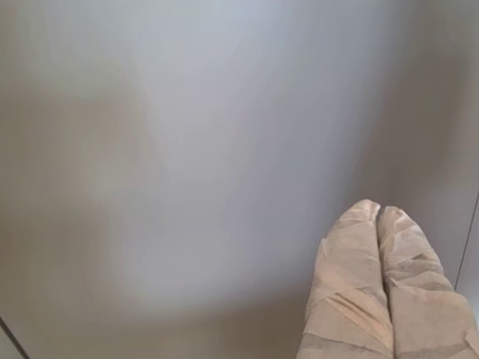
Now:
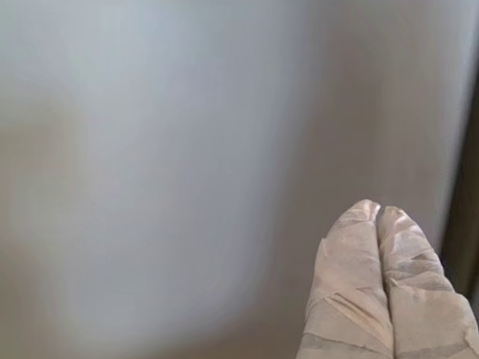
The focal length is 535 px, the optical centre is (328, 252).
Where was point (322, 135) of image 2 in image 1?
[422, 105]
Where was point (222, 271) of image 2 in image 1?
[313, 224]
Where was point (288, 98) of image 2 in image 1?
[397, 66]
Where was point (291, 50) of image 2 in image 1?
[406, 20]
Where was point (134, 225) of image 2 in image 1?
[244, 168]
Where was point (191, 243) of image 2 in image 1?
[289, 193]
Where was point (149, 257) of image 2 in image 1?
[252, 201]
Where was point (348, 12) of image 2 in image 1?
out of view
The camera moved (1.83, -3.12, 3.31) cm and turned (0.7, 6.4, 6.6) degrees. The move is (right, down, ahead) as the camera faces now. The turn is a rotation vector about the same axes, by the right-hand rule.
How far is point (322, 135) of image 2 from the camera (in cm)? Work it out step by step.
Match in image 1: (422, 105)
Lens distortion: small
Without the rotation = (422, 105) rotated by (-0.7, -6.4, -6.6) degrees = (344, 107)
Disparity in y = 107 - 135 = -28 px
Pixels from centre = 107 - 252 = -145 px
Depth = (focal length × move down - pixels from centre × move ahead) / disparity = (535 × (-3.12) - (-145) × 3.31) / (-28) = (-1669.2 - (-479.95)) / (-28) = -1189.25 / (-28) = 42.5 cm
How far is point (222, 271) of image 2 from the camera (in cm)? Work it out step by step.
Match in image 1: (313, 224)
Lens distortion: small
Without the rotation = (313, 224) rotated by (-0.7, -6.4, -6.6) degrees = (250, 236)
Disparity in y = 236 - 271 = -35 px
Pixels from centre = 236 - 252 = -16 px
Depth = (focal length × move down - pixels from centre × move ahead) / disparity = (535 × (-3.12) - (-16) × 3.31) / (-35) = (-1669.2 - (-52.96)) / (-35) = -1616.24 / (-35) = 46.2 cm
